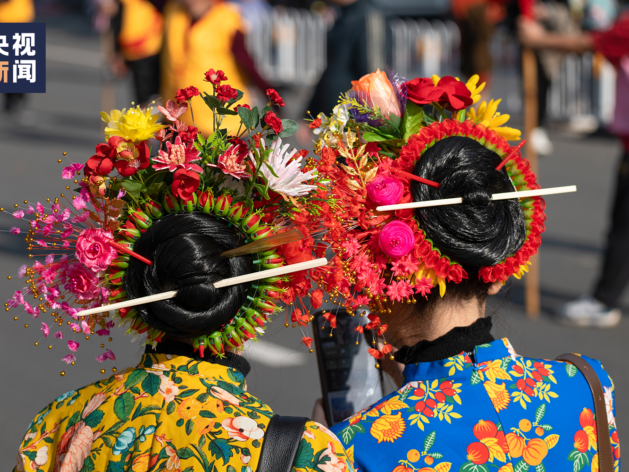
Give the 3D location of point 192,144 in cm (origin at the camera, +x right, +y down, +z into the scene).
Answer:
(-26, -20, 317)

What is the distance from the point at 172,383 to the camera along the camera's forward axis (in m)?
2.98

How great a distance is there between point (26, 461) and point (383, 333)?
1.01 metres

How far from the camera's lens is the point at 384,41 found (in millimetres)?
9590

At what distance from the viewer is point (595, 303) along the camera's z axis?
32.3 feet

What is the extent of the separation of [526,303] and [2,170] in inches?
328

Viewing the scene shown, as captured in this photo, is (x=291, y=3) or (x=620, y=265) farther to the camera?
(x=291, y=3)

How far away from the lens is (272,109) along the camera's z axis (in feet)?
12.3

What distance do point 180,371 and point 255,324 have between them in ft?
0.78

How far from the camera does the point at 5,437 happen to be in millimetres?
7200

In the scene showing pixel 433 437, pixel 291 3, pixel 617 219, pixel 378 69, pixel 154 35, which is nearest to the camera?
pixel 433 437

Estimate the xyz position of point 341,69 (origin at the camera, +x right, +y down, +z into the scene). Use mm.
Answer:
(178, -1084, 9603)

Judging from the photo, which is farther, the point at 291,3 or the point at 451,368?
the point at 291,3

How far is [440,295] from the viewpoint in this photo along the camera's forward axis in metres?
3.35

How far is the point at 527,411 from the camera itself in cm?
316

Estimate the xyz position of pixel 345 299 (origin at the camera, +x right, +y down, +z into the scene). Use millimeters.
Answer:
(75, 151, 3528)

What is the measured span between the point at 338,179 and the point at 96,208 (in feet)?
2.02

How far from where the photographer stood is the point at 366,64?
9.43 meters

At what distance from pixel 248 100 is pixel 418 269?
7503mm

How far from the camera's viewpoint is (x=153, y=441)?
9.25 feet

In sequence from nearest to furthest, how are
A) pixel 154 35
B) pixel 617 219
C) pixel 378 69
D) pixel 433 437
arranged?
pixel 433 437
pixel 378 69
pixel 617 219
pixel 154 35

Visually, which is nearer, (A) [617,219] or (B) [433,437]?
(B) [433,437]

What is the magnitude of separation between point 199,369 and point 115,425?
0.81 ft
